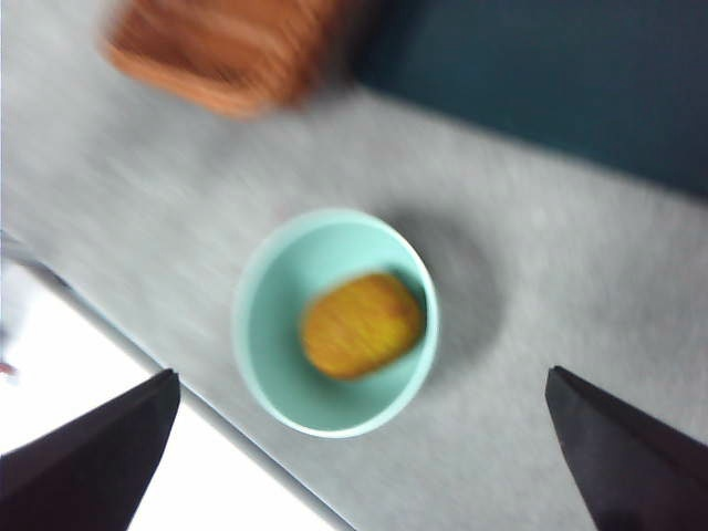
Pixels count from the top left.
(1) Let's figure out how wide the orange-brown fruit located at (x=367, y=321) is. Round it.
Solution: The orange-brown fruit located at (x=367, y=321) is roughly 0.07 m across.
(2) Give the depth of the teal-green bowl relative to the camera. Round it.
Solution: From the lens, the teal-green bowl is about 0.30 m away.
